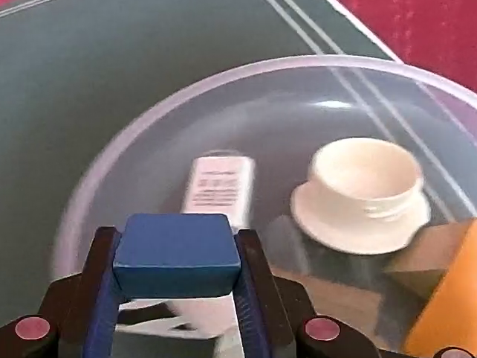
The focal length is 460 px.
To grasp the blue block, what opening width is needed? Round it.
1 inch

What distance separates the blue block from the camera?
[A] 16 inches
[B] 2 inches
[C] 4 inches
[D] 8 inches
C

